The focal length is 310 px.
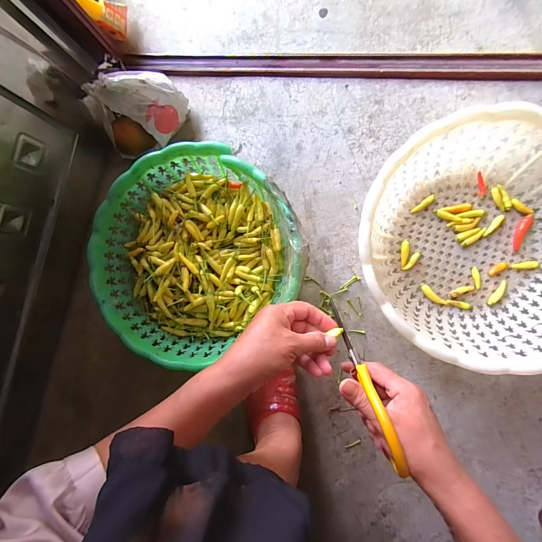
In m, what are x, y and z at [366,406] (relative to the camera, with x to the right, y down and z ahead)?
(0.095, 0.136, 0.310)

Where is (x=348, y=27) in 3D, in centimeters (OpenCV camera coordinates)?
(13.9, -43.7, 55.4)

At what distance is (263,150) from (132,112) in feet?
0.774

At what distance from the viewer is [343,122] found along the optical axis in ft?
1.796

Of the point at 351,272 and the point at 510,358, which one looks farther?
the point at 351,272

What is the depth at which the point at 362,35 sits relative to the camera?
54.9 cm

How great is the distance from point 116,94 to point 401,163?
474mm

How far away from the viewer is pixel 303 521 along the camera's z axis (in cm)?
21.8

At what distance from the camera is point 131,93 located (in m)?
0.522

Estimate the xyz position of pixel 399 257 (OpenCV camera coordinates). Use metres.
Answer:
(0.214, -0.022, 0.515)

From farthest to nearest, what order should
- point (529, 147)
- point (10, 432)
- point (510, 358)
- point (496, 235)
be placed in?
1. point (10, 432)
2. point (496, 235)
3. point (529, 147)
4. point (510, 358)

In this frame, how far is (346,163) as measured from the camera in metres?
0.543

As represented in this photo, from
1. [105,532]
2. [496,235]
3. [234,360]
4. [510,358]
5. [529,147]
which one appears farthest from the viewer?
[496,235]

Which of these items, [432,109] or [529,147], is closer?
[529,147]

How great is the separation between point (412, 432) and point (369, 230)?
9.81 inches

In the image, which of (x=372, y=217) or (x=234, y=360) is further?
(x=372, y=217)

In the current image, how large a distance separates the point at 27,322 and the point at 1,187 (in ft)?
0.780

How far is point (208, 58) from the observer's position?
0.601 m

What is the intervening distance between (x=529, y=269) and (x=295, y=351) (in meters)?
0.423

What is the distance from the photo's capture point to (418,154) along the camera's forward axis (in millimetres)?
452

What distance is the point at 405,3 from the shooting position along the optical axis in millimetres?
540

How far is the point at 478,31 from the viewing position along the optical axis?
517mm

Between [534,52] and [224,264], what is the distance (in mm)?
612
